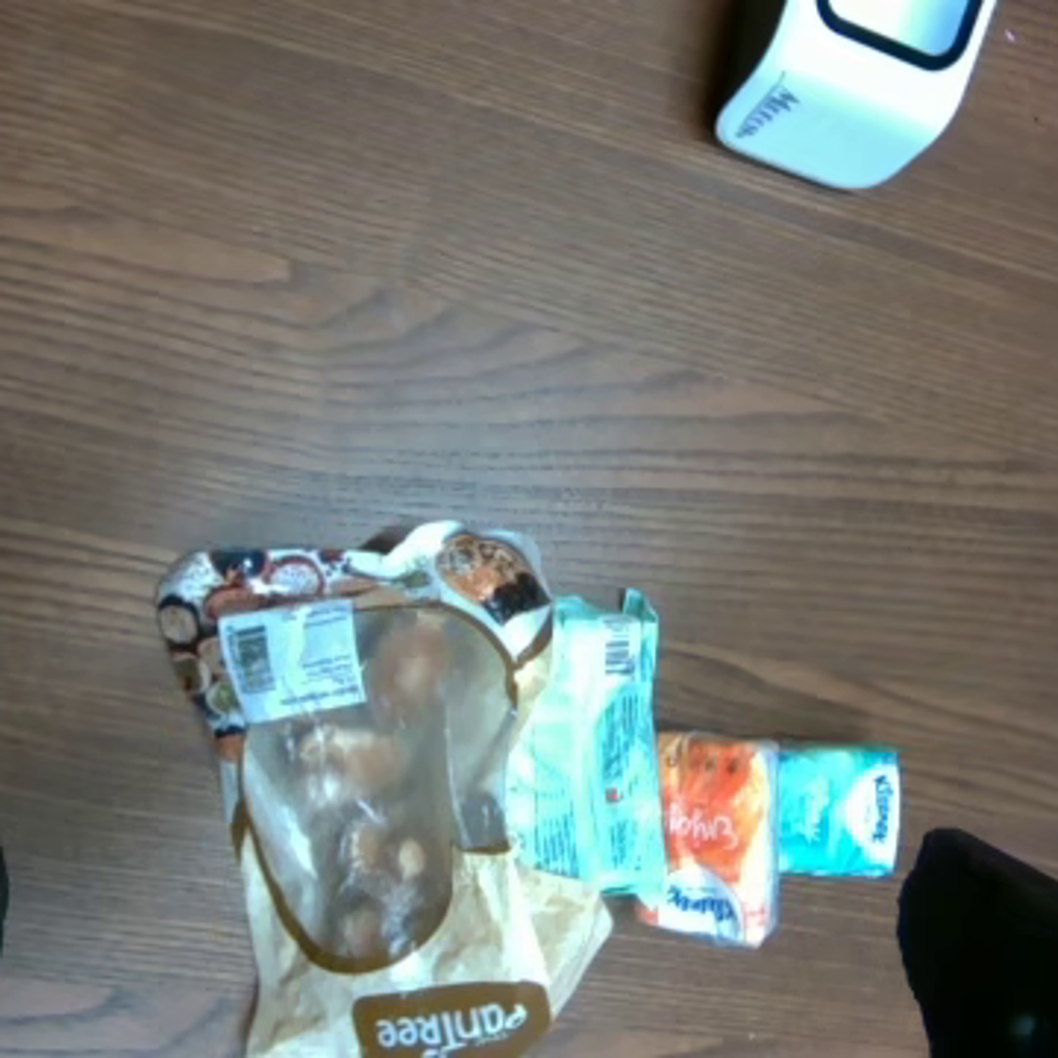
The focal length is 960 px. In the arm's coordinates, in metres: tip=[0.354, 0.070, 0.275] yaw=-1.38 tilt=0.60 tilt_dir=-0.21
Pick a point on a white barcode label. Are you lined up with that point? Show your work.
White barcode label: pixel (286, 648)
Going straight down, the gripper lands at: (254, 689)
Gap right in the picture ≈ 0.010 m
Gap up in the picture ≈ 0.014 m
Picture right, in the arm's axes = (cos(yaw), sin(yaw)) = (cos(-1.38), sin(-1.38)) = (0.190, -0.982)
Picture up, in the arm's axes = (-sin(yaw), cos(yaw)) = (0.982, 0.190)
Move = gap right · picture right + gap up · picture up = 0.010 · (0.190, -0.982) + 0.014 · (0.982, 0.190) = (0.016, -0.007) m
New position = tip + move = (0.354, 0.070) + (0.016, -0.007) = (0.370, 0.063) m
Length of the move = √(0.016² + (-0.007)²) = 0.017 m
Lined up (within 0.02 m)? 0.017 < 0.02, so yes
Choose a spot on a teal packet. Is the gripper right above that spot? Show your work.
Teal packet: pixel (836, 797)
Going straight down, the gripper lands at: (254, 689)
Gap right in the picture ≈ 0.241 m
Gap up in the picture ≈ -0.049 m
Picture right, in the arm's axes = (cos(yaw), sin(yaw)) = (cos(-1.38), sin(-1.38)) = (0.190, -0.982)
Picture up, in the arm's axes = (-sin(yaw), cos(yaw)) = (0.982, 0.190)
Move = gap right · picture right + gap up · picture up = 0.241 · (0.190, -0.982) + (-0.049) · (0.982, 0.190) = (-0.002, -0.246) m
New position = tip + move = (0.354, 0.070) + (-0.002, -0.246) = (0.352, -0.176) m
Length of the move = √((-0.002)² + (-0.246)²) = 0.246 m
Lined up (within 0.02 m)? 0.246 ≥ 0.02, so no
